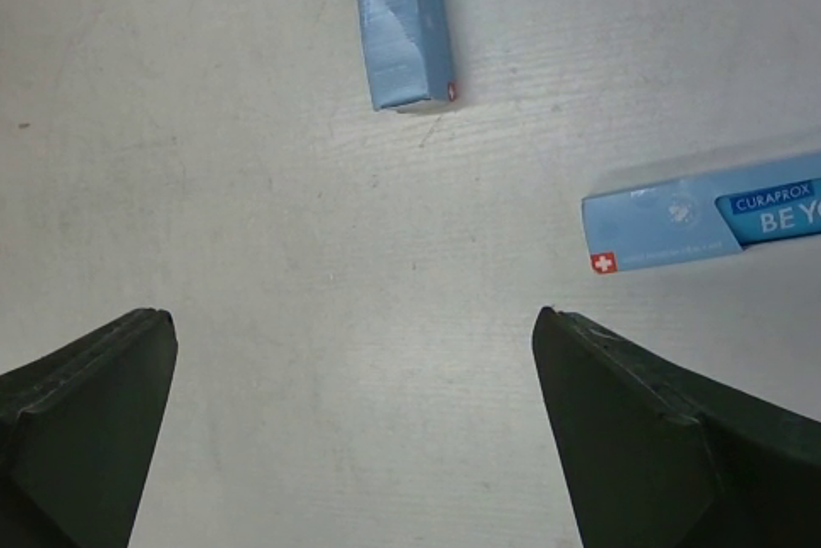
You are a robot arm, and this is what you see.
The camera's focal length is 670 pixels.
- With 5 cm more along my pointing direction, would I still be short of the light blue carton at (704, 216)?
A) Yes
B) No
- A)
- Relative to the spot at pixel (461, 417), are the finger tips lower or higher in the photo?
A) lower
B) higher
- B)
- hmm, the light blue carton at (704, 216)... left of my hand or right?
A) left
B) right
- B)
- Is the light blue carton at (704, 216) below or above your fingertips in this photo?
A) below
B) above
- B)
